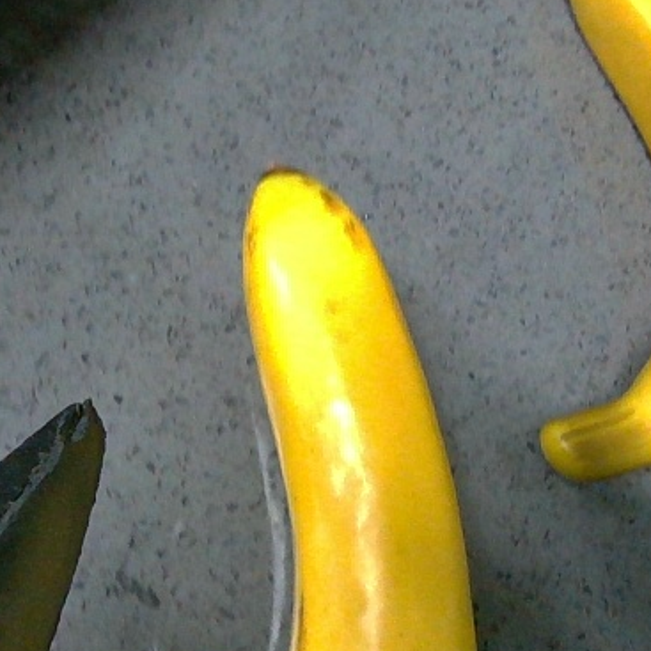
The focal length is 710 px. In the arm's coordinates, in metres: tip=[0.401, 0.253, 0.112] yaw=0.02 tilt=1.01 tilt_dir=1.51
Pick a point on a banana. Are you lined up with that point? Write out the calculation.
Banana: pixel (382, 598)
Going straight down, the gripper lands at: (314, 474)
Error right in the image ~ 0.014 m
Error up in the image ~ -0.022 m
Image right, in the arm's axes = (cos(yaw), sin(yaw)) = (cos(0.02), sin(0.02)) = (1.000, 0.020)
Image up, in the arm's axes = (-sin(yaw), cos(yaw)) = (-0.020, 1.000)
Move = error right * image right + error up * image up = 0.014 * (1.000, 0.020) + (-0.022) * (-0.020, 1.000) = (0.014, -0.022) m
Goal = tip + move = (0.401, 0.253) + (0.014, -0.022) = (0.415, 0.231) m
Distance to move = sqrt(0.014**2 + (-0.022)**2) = 0.026 m
Lined up (within 0.02 m)? 0.026 >= 0.02, so no
